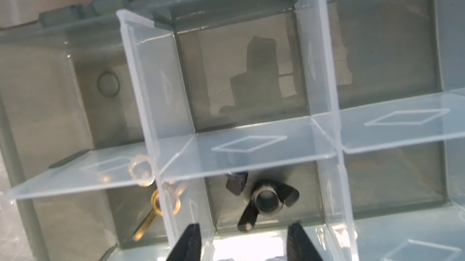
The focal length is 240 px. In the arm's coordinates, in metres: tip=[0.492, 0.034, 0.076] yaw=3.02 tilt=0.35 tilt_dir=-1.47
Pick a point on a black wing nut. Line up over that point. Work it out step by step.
Black wing nut: at (264, 201)
Spot straight below the gripper: (254, 173)
Gap right in the picture ≈ 0.008 m
Gap up in the picture ≈ -0.014 m
Picture right, in the arm's axes = (cos(yaw), sin(yaw)) = (cos(3.02), sin(3.02)) = (-0.993, 0.121)
Picture up, in the arm's axes = (-sin(yaw), cos(yaw)) = (-0.121, -0.993)
Move = gap right * picture right + gap up * picture up = 0.008 * (-0.993, 0.121) + (-0.014) * (-0.121, -0.993) = (-0.006, 0.015) m
Goal = tip + move = (0.492, 0.034) + (-0.006, 0.015) = (0.486, 0.049) m
Length of the move = sqrt((-0.006)^2 + 0.015^2) = 0.016 m
Lined up before moving (within 0.02 m)? 0.016 < 0.02, so yes
